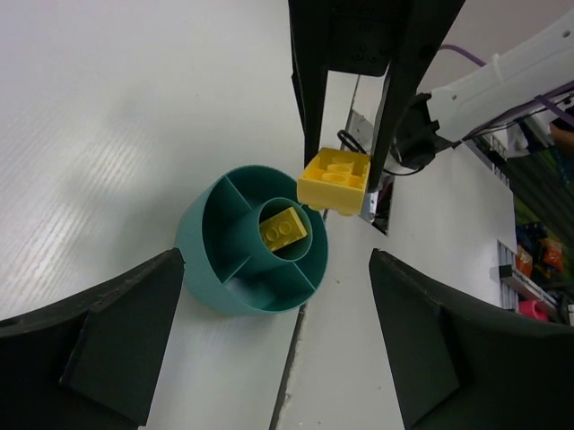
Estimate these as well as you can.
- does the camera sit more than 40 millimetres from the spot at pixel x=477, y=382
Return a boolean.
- True
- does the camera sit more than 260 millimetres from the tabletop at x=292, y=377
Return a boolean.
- True
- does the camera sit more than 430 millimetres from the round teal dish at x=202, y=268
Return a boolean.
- False
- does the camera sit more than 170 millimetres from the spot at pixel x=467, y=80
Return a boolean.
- True
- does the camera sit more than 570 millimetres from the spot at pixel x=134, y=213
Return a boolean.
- False
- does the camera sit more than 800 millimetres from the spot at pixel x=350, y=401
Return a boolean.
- False
